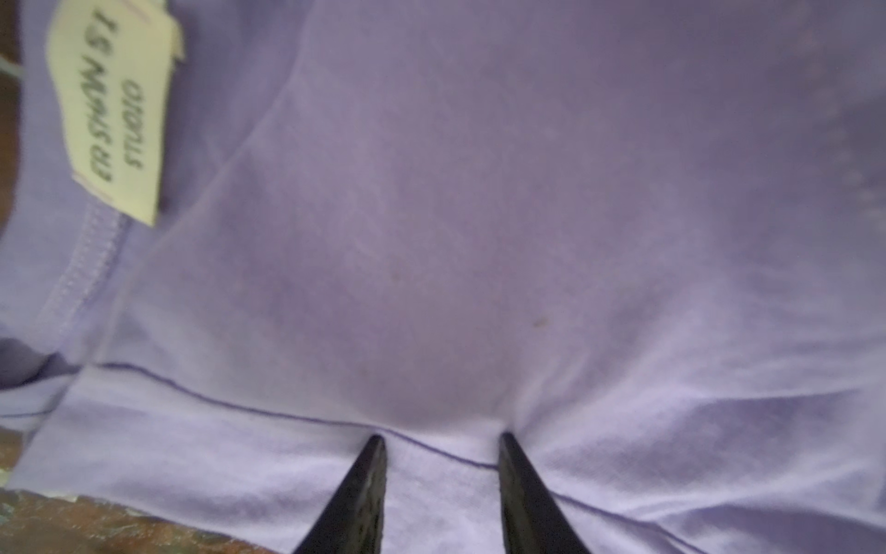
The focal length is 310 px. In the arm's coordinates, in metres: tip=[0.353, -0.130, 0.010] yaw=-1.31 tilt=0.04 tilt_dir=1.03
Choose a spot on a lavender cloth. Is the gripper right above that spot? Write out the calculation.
Lavender cloth: at (518, 216)
Where the gripper would land: (439, 443)
Offset right in the picture ≈ 0.016 m
Offset up in the picture ≈ 0.069 m
Picture right, in the arm's axes = (cos(yaw), sin(yaw)) = (cos(-1.31), sin(-1.31)) = (0.258, -0.966)
Picture up, in the arm's axes = (-sin(yaw), cos(yaw)) = (0.966, 0.258)
Move = offset right × picture right + offset up × picture up = 0.016 × (0.258, -0.966) + 0.069 × (0.966, 0.258) = (0.071, 0.002) m
New position = tip + move = (0.353, -0.130) + (0.071, 0.002) = (0.424, -0.128) m
Length of the move = √(0.071² + 0.002²) = 0.071 m
Lined up (within 0.02 m)? 0.071 ≥ 0.02, so no
